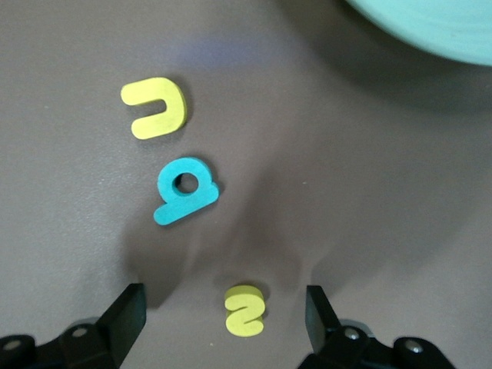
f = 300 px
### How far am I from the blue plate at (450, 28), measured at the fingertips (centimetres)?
15.9

